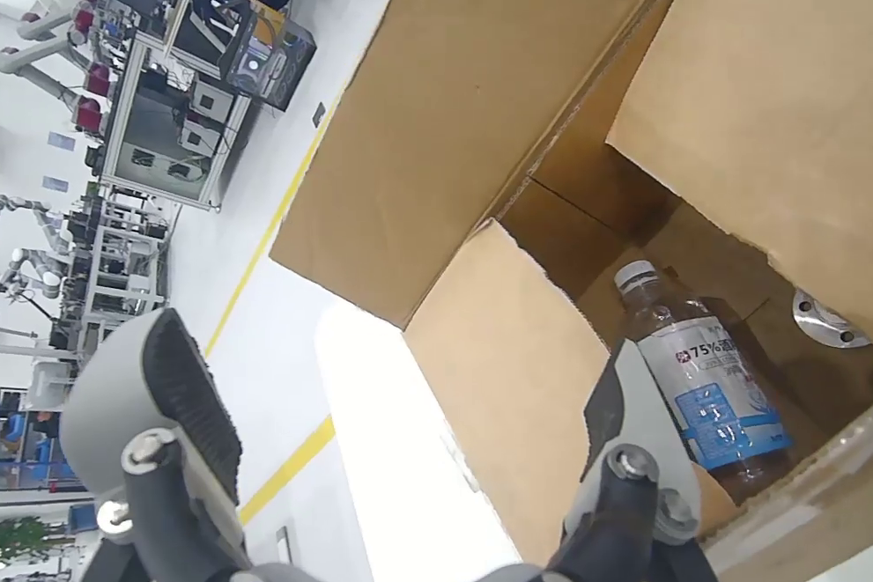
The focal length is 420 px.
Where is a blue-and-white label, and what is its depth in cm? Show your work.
Location: (728, 422)
Opposite edges: (679, 322), (746, 457)
Size in the image = √((746 - 679)² + (457 - 322)²) = 151 px
Real size ≈ 9.2 cm
Depth = focal length × real size / size in the image = 420 × 9.2 / 151 = 25.6 cm
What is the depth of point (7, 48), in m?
2.542
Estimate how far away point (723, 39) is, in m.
0.189
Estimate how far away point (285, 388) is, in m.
2.170
